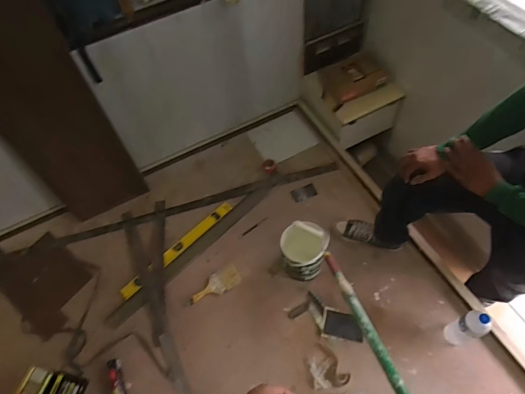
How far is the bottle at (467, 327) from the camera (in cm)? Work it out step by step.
Edges: (444, 336), (491, 318)
True size ≈ 17.3 cm
Apparent size = √((491 - 444)² + (336 - 318)²) = 50 px
Focal length ≈ 360 px
Depth = focal length · true size / apparent size = 360 · 17.3 / 50 = 124.6 cm
